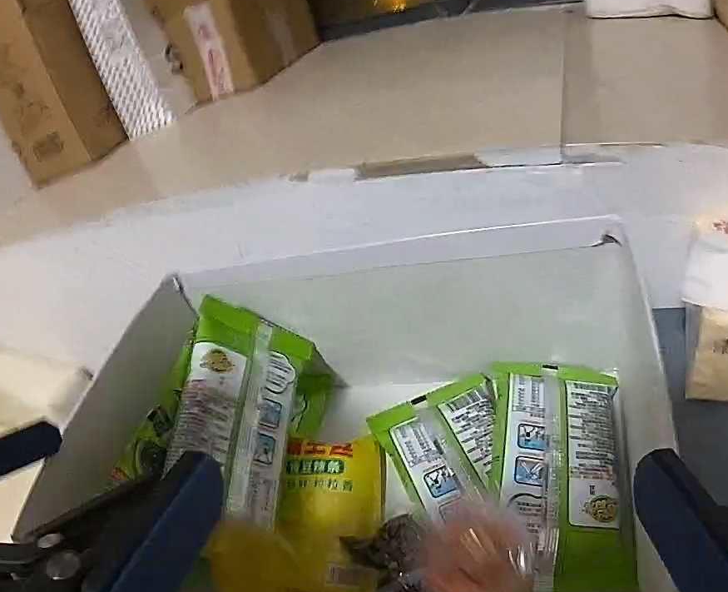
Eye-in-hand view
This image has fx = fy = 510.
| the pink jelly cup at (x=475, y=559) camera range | 0.21 meters |
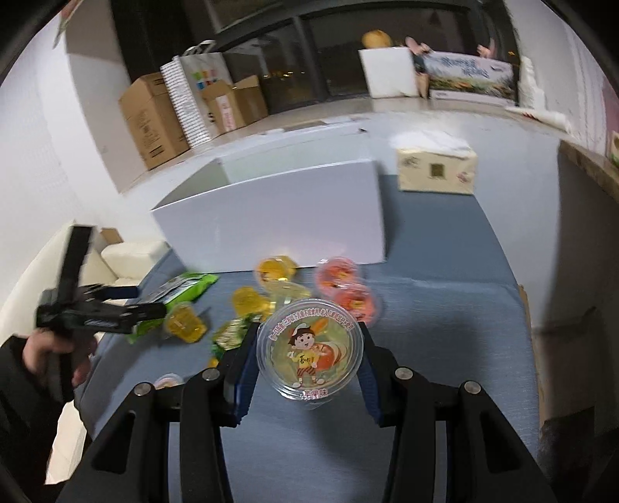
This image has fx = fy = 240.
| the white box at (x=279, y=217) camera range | 0.24 meters |
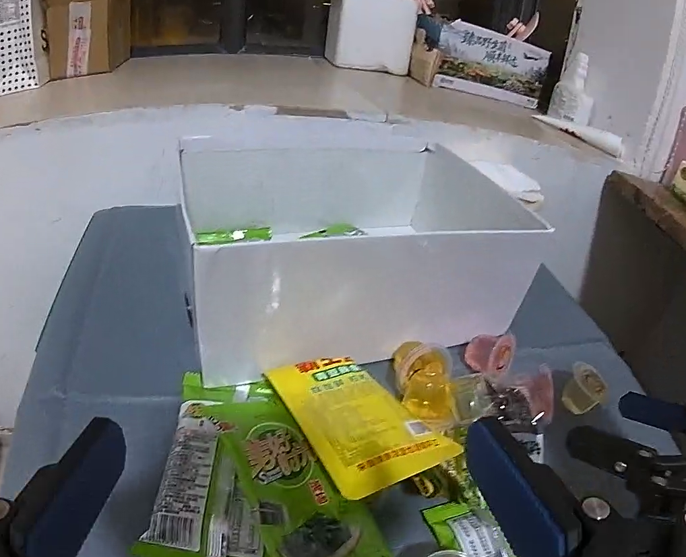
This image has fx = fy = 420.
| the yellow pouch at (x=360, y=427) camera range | 0.23 meters |
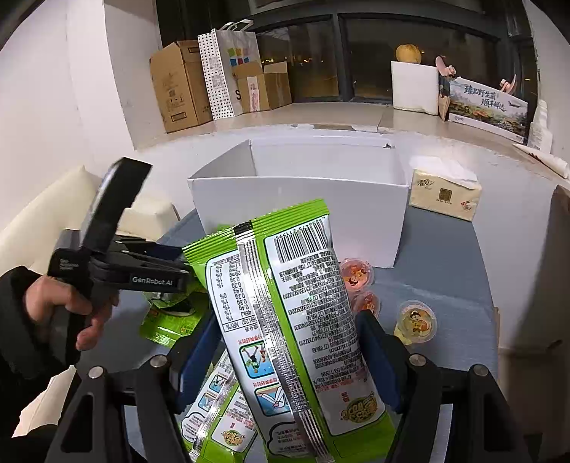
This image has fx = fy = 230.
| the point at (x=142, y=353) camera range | 0.22 meters |
